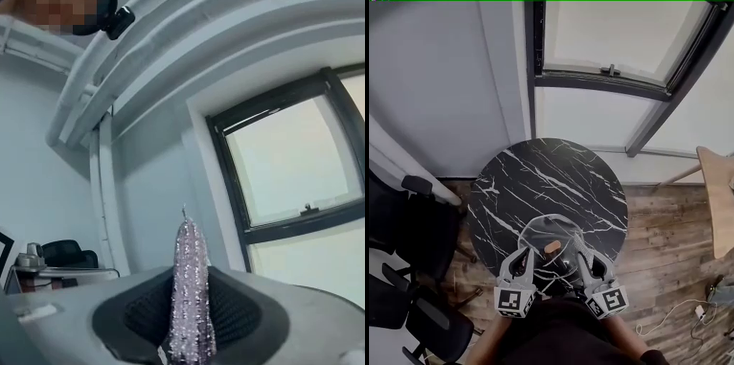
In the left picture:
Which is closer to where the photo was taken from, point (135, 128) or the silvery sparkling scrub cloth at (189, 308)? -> I'd say the silvery sparkling scrub cloth at (189, 308).
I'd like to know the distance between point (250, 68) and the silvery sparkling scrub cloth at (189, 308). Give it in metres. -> Just about 0.957 metres.
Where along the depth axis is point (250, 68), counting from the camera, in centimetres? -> Looks like 62.1 centimetres.
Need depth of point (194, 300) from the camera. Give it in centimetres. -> 6.8 centimetres, roughly.
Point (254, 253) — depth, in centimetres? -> Around 82.8 centimetres.
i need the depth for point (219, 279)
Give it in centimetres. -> Point (219, 279) sits about 7.6 centimetres away.
